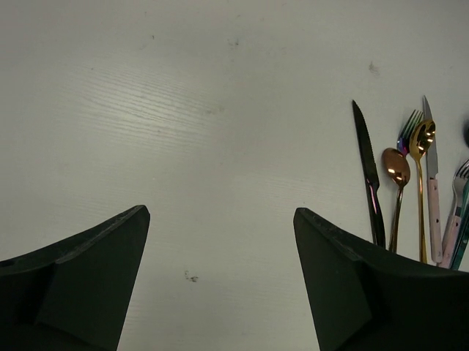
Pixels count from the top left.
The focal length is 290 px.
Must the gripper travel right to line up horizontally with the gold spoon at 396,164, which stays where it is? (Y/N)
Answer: Y
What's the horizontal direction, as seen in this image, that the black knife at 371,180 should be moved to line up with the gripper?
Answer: left
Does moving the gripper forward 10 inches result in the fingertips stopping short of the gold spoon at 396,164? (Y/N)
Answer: N
